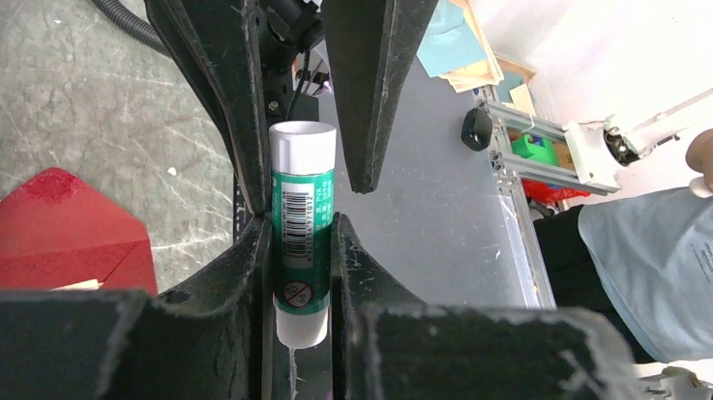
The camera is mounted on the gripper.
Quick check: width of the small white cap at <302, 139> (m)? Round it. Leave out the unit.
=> 0.02
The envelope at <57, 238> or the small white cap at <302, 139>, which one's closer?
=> small white cap
